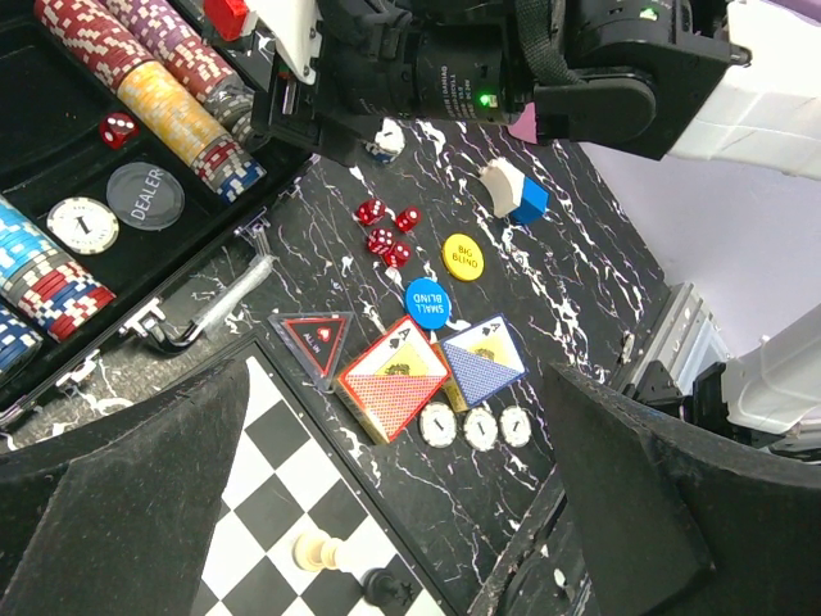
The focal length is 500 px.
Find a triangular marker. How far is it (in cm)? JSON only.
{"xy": [314, 336], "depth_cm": 39.5}
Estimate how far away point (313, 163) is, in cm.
45.4
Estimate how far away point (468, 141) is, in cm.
58.6
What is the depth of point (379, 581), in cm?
34.3
